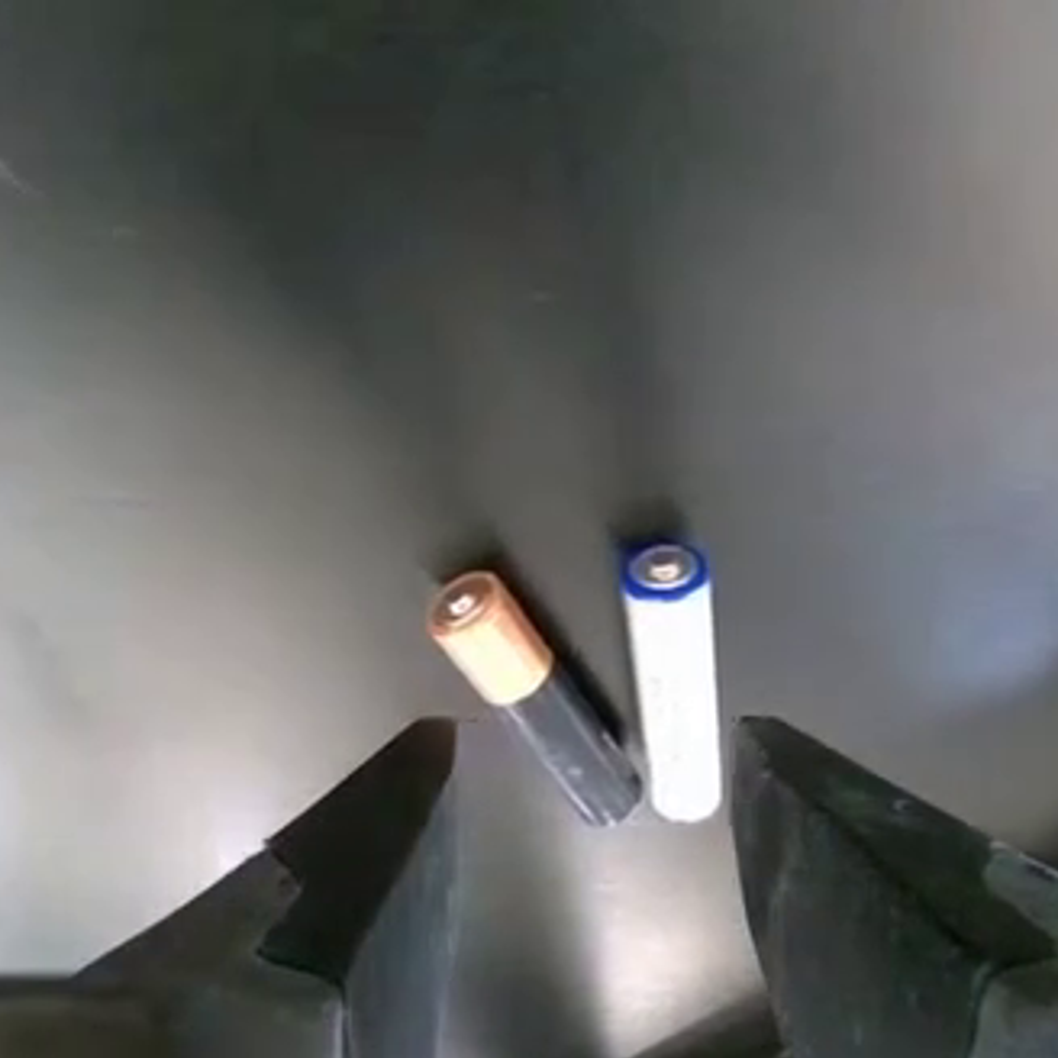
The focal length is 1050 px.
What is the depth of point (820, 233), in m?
0.104
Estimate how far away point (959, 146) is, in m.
0.099
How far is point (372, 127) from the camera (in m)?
0.095
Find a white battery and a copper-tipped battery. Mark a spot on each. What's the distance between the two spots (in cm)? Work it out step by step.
White battery: at (672, 675), depth ≈ 12.8 cm
Copper-tipped battery: at (527, 691), depth ≈ 12.8 cm
Offset in the image plane ≈ 1.8 cm
Depth offset = 12.8 − 12.8 = 0.0 cm
Total distance = √(offset in the image plane² + depth offset²) = √(1.8² + 0.0²) = 1.8 cm
